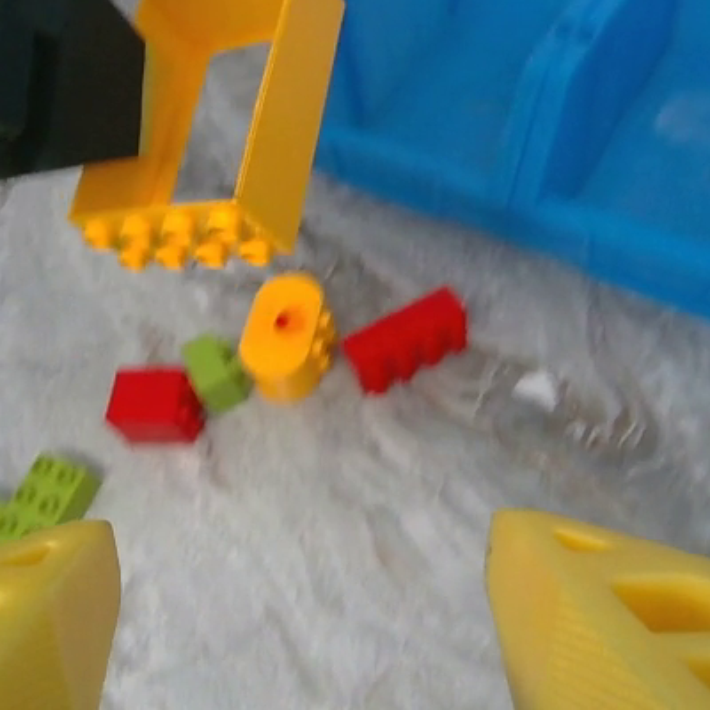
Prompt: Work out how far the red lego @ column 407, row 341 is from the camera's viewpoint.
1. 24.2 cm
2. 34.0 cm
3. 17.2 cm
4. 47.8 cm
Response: 2

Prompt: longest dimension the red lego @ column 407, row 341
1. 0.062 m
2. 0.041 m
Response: 1

